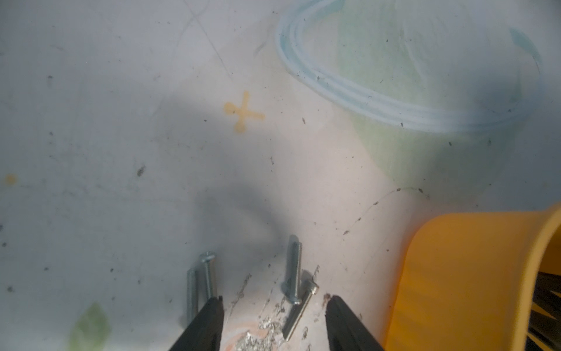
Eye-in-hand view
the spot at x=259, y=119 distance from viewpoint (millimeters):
120
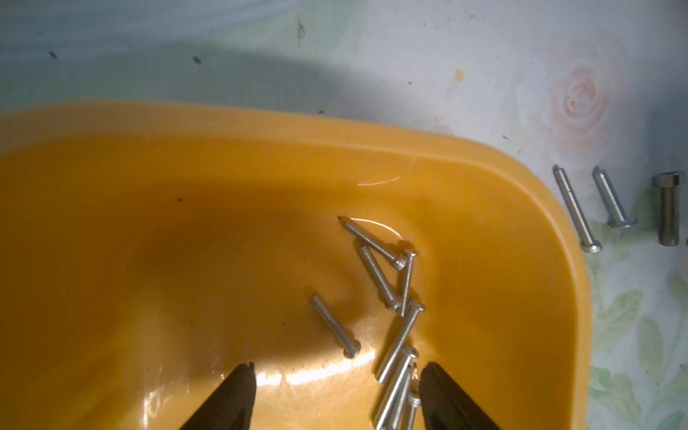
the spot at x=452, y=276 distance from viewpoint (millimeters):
116
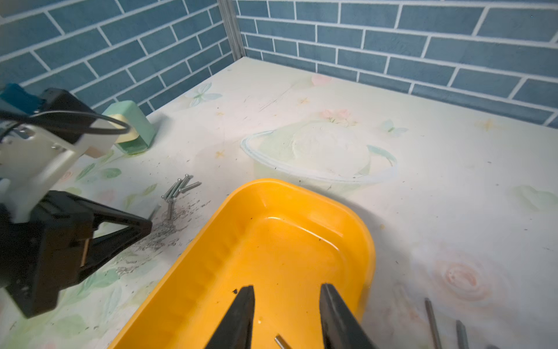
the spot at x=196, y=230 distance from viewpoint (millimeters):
288
